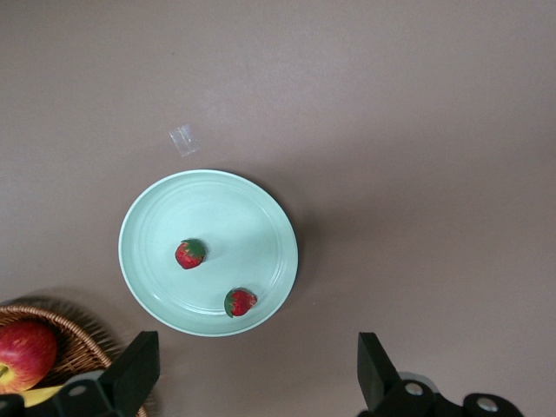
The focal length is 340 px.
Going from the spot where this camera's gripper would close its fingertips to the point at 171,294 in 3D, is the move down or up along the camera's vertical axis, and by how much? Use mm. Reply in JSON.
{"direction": "down", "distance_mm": 36}

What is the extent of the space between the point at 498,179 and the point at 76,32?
47.4cm

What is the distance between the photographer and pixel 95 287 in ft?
1.337

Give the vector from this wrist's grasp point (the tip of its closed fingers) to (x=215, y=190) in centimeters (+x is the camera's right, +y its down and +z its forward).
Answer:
(-6.2, -8.6, 20.8)

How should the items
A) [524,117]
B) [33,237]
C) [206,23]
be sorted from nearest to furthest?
[206,23]
[524,117]
[33,237]

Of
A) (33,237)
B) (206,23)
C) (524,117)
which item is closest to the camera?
(206,23)

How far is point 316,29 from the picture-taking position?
0.337 m

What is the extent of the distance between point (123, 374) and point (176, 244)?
28.1 cm

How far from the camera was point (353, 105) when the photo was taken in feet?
1.165

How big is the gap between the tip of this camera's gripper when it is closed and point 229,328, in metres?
0.251

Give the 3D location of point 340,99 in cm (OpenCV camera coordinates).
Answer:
(6.3, -11.9, 35.4)

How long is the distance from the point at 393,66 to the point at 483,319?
0.323 meters

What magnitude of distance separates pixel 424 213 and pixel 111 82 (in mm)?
369

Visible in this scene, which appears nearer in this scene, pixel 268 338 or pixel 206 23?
pixel 206 23

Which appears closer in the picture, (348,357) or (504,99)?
(504,99)

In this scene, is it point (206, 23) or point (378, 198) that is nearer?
point (206, 23)

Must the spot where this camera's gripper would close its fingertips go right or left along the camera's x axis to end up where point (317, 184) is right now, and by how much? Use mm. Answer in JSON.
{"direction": "right", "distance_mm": 51}

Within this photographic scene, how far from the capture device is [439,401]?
10.0 centimetres

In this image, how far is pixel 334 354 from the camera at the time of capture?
430 mm

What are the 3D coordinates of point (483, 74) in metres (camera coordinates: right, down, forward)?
(0.211, -0.144, 0.347)

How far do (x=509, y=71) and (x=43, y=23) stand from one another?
0.477m

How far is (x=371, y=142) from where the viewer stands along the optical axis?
0.365m

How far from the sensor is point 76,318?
41.8cm

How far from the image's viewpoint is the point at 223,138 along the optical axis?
36.4 centimetres

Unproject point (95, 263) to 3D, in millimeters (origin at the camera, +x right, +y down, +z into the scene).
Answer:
(-222, 62, 400)

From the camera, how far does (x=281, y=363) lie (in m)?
0.434

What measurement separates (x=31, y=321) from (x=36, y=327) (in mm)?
11
